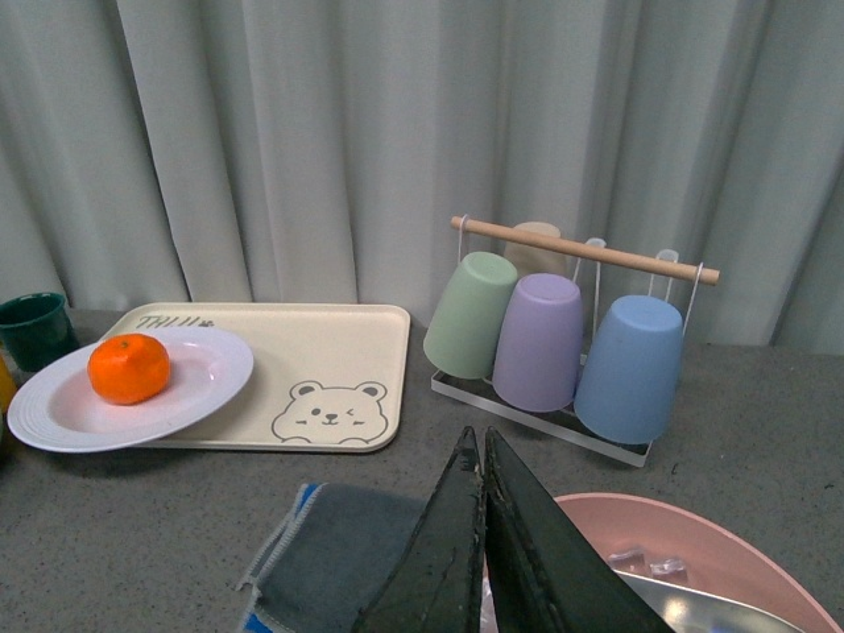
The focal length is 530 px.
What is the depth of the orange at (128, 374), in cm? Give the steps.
Actual span ≈ 7.2 cm
Edges: (128, 334), (128, 404)
Span in the image = 404 − 334 = 70 px
Distance from the camera = focal length × actual span ÷ span in the image = 530 × 7.2 ÷ 70 = 54.5 cm
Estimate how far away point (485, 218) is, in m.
0.635
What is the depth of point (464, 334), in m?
0.484
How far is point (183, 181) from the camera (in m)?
0.597
